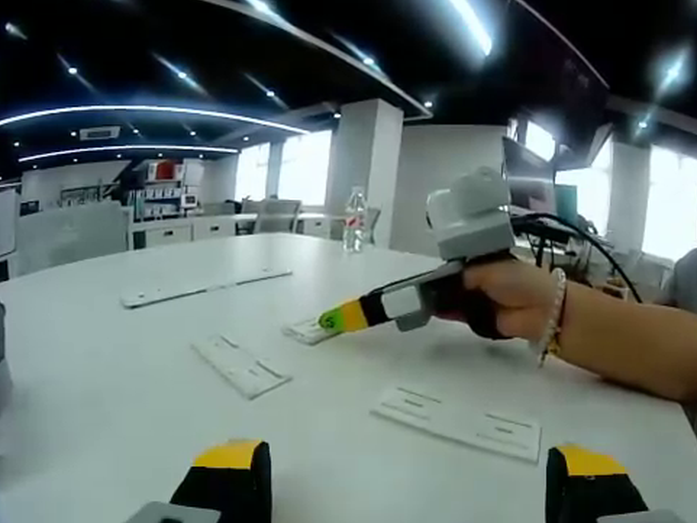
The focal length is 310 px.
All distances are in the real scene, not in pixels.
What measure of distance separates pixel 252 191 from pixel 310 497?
22.811 feet

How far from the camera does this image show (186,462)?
11.6 cm

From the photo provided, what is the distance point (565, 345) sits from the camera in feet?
0.639

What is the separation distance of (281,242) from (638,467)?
3.225 ft

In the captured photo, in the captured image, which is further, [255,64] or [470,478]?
[255,64]

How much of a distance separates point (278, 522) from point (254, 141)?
714.5 centimetres

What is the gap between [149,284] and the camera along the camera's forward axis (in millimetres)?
434

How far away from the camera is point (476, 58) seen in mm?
2530

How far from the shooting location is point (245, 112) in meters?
4.783

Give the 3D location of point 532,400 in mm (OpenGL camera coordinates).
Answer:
(130, -98, -174)

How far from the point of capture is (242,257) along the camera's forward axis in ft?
2.314

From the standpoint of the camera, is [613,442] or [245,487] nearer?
[245,487]

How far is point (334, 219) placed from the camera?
3.546 m

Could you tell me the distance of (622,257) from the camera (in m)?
2.836

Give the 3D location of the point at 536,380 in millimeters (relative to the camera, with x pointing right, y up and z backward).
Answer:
(152, -95, -202)

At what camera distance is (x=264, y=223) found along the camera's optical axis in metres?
2.533

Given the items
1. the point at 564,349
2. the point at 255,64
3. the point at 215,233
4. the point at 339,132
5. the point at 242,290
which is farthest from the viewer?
the point at 339,132

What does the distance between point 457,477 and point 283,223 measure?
8.777 feet

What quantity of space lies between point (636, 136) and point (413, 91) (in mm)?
3110

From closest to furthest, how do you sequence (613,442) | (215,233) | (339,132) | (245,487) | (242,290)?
(245,487) → (613,442) → (242,290) → (215,233) → (339,132)

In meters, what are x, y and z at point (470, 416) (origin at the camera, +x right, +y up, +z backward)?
(0.075, -0.098, -0.165)

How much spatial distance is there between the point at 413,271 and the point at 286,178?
19.130 feet

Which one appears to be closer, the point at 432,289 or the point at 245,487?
the point at 245,487
